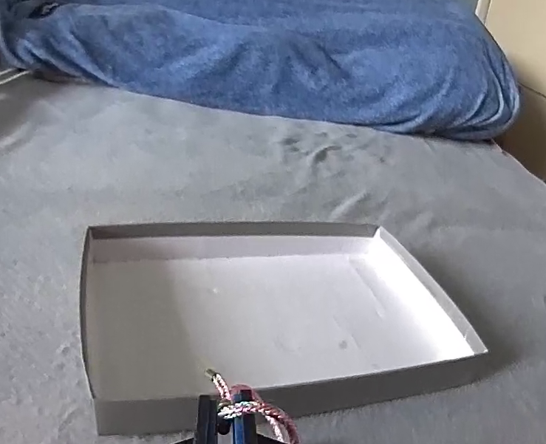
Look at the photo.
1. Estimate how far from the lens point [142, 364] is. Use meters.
0.290m
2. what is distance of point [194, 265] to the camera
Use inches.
15.9in
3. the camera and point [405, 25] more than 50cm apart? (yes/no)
Yes
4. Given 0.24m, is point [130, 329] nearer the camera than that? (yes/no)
No
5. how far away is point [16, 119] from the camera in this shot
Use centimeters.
64.5cm
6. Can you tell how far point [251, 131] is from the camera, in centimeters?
79.0cm
